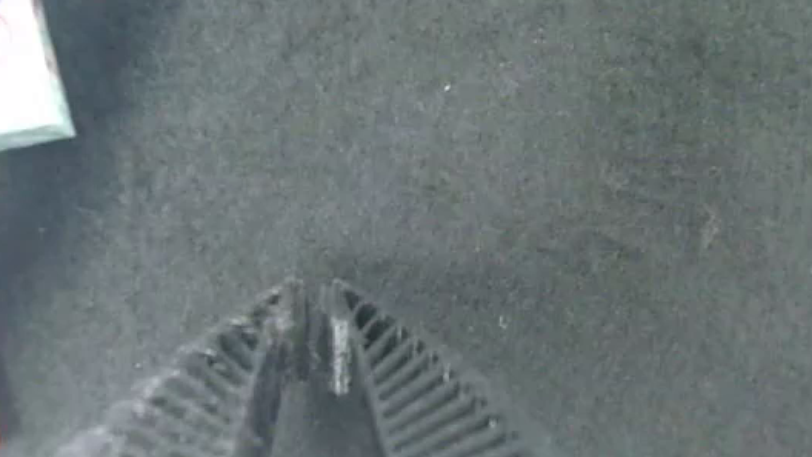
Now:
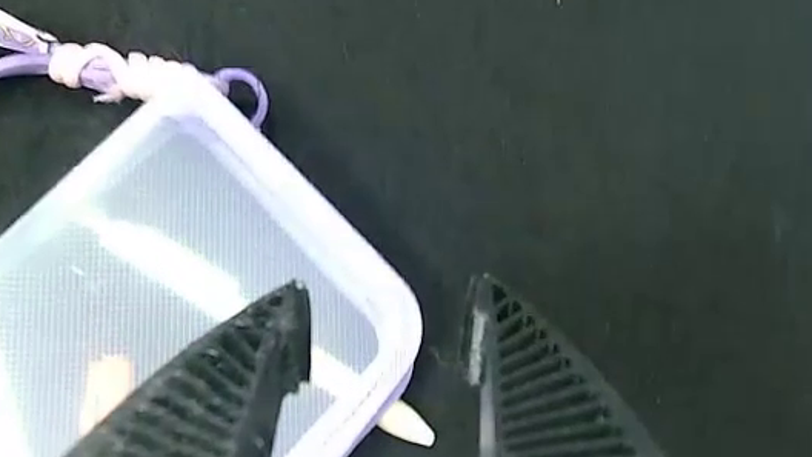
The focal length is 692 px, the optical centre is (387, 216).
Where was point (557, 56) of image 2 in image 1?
out of view
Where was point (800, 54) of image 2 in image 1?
out of view
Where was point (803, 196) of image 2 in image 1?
out of view
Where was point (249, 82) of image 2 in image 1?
out of view
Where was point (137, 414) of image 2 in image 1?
on the gripper
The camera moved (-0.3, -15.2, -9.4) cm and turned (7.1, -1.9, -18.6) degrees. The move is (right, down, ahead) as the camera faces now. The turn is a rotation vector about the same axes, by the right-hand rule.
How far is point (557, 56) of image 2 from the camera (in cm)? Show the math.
In image 1: out of view, so can't triangulate
Depth by eye ≈ 27.4 cm
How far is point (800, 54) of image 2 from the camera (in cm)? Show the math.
In image 1: out of view, so can't triangulate
Depth by eye ≈ 28.9 cm
